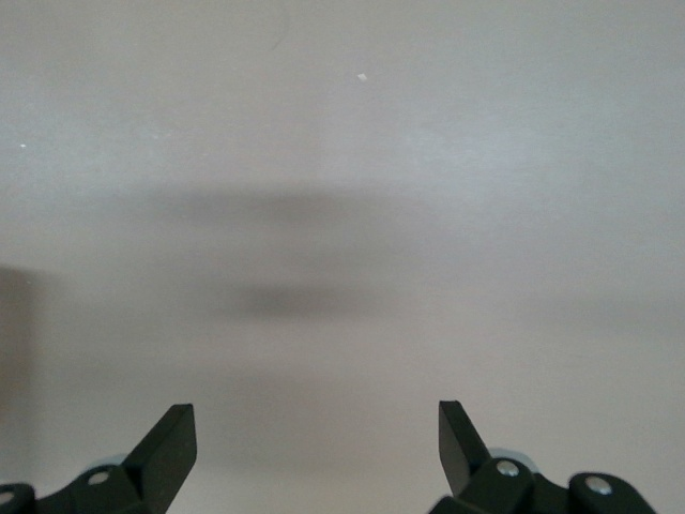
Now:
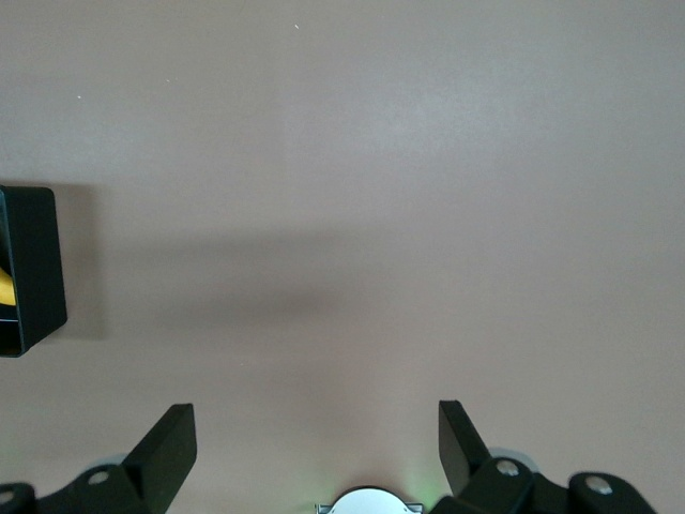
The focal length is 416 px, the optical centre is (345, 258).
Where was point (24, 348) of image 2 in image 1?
out of view
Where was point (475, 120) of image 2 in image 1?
[620, 254]
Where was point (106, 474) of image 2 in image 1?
on the gripper
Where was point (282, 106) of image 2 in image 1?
[318, 197]
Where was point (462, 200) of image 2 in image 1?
[580, 369]
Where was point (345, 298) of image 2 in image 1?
[379, 480]
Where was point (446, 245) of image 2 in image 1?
[544, 429]
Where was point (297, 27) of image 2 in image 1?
[356, 80]
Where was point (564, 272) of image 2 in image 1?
out of view
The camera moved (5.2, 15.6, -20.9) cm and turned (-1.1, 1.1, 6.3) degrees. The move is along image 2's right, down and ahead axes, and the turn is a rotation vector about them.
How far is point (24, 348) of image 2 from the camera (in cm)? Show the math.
Match in image 1: out of view, so can't triangulate
Depth by eye ≈ 58.2 cm
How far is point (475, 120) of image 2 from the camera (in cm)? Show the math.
Match in image 1: (620, 254)
Lens distortion: small
With the camera's turn undone = (620, 254) rotated by (1.1, -1.1, -6.3) degrees = (606, 217)
Parallax in x = 606 - 475 = 131 px
Pixels from centre = 606 - 345 = 261 px
Depth = (focal length · move right - pixels from centre · move ahead) / parallax = (416 · 5.2 - 261 · (-20.9)) / 131 = (2163.2 - (-5454.9)) / 131 = 7618.1 / 131 = 58.2 cm
